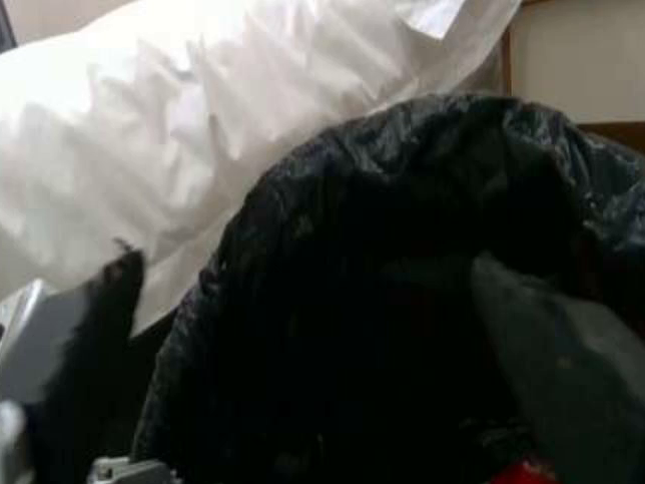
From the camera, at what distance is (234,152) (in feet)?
1.713

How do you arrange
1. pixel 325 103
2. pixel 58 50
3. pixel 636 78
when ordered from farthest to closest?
pixel 636 78, pixel 325 103, pixel 58 50

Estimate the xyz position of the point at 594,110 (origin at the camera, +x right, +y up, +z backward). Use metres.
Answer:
(0.417, 0.151, -0.818)

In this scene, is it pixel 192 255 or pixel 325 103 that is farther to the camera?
pixel 325 103

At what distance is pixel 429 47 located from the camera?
2.388 ft

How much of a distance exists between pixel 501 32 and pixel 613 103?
184mm

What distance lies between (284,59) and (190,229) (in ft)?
0.667

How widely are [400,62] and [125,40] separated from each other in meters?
0.385

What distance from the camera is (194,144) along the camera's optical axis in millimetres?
494

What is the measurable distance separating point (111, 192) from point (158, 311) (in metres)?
0.100

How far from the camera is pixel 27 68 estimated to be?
423 mm

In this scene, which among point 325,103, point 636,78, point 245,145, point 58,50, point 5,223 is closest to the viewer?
point 5,223

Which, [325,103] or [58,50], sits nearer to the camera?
[58,50]

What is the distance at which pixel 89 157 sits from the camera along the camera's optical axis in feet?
1.387

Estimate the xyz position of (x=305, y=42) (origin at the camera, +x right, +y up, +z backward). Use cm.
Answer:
(-2.4, 18.5, -61.8)

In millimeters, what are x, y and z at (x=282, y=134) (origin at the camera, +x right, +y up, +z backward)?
(-48, 92, -566)

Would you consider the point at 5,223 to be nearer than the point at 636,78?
Yes

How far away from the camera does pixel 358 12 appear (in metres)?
0.681

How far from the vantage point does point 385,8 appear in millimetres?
703

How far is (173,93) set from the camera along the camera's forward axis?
492 mm

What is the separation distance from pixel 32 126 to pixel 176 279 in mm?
168

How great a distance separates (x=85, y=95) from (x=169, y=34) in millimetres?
116

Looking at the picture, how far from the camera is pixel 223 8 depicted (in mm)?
570
